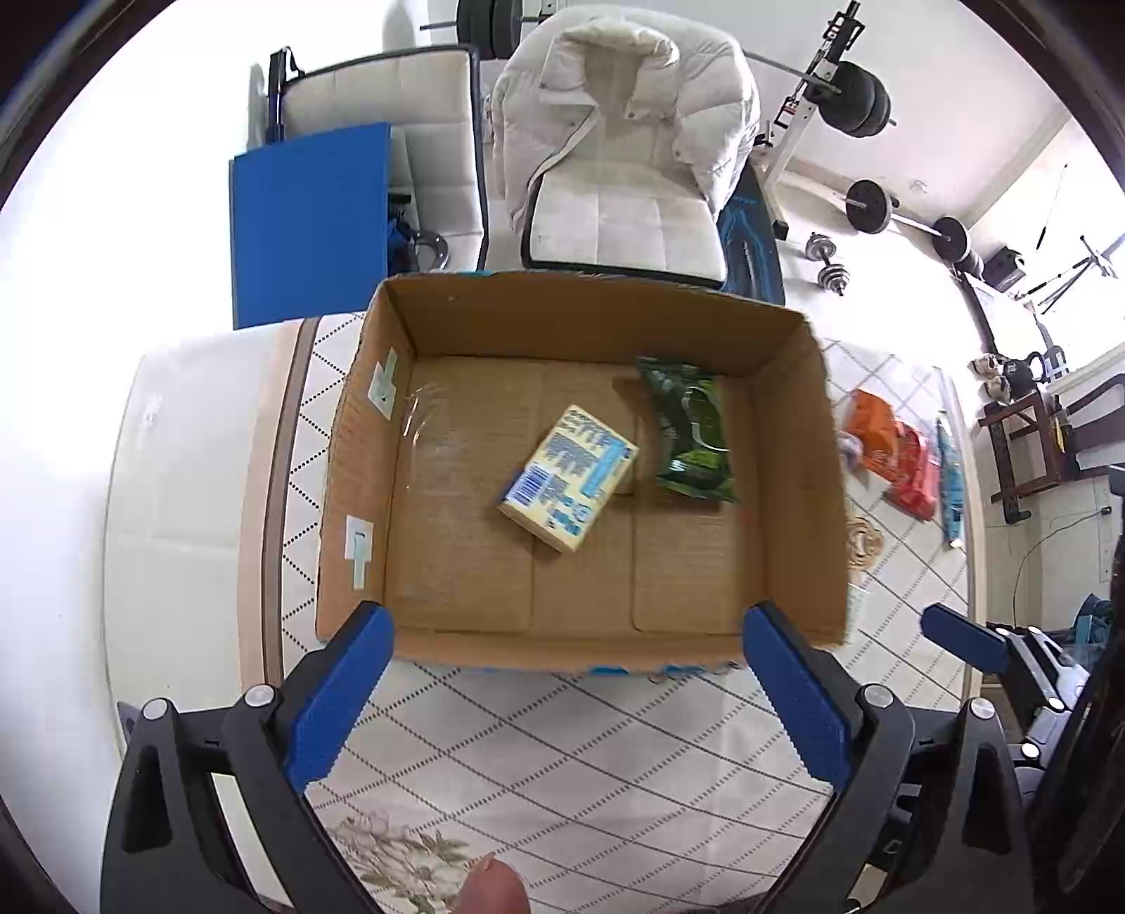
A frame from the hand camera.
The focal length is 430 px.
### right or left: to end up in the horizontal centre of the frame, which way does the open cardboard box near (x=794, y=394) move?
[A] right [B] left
[B]

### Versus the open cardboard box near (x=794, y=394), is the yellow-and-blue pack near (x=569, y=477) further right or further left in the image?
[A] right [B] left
[B]

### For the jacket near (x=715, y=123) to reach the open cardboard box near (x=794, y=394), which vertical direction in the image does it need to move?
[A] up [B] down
[B]

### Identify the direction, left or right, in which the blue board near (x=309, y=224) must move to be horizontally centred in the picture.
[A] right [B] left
[A]

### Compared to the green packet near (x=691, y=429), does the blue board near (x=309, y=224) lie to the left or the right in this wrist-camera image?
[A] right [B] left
[B]

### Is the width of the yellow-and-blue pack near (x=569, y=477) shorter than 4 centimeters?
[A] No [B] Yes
[A]

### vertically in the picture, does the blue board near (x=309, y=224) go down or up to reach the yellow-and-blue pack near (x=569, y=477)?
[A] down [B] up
[A]

